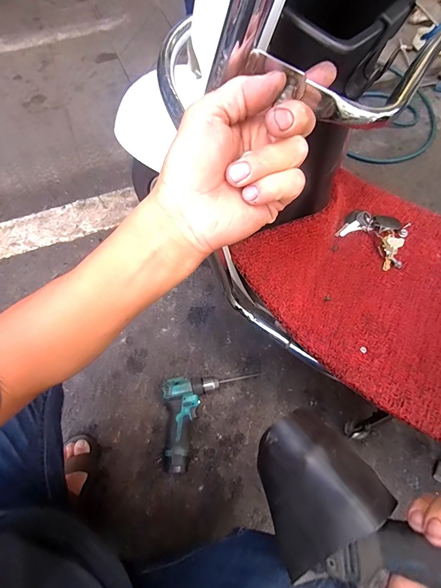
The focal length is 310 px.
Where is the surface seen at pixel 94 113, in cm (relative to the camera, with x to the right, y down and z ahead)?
(-54.6, -78.4, 136.0)

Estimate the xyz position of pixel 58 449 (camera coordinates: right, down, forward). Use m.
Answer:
(-0.256, 0.245, 0.494)

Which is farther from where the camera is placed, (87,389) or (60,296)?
(87,389)

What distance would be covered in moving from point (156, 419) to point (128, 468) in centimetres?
11.6

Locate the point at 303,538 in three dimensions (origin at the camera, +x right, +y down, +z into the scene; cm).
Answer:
(7.6, 22.3, 28.7)

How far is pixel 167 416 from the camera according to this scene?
0.76 metres

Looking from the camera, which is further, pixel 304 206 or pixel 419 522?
pixel 304 206

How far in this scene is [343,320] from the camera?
542 mm

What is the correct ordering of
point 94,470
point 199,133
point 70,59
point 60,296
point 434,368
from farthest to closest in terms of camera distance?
point 70,59, point 94,470, point 434,368, point 60,296, point 199,133

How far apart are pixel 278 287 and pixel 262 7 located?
0.38m

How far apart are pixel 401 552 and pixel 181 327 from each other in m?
0.67

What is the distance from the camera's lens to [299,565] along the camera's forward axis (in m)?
0.29

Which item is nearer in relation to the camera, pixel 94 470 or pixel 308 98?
pixel 308 98

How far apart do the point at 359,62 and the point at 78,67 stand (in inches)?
65.64

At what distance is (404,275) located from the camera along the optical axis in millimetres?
573

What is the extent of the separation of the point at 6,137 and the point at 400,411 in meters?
1.59

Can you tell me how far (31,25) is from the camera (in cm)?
159.9

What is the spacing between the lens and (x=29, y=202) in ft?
3.67

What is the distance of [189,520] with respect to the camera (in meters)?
0.62

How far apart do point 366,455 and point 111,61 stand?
1.87 m

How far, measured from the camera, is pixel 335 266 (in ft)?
1.96

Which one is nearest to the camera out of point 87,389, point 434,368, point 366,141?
point 434,368

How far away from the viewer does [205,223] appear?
0.21 meters
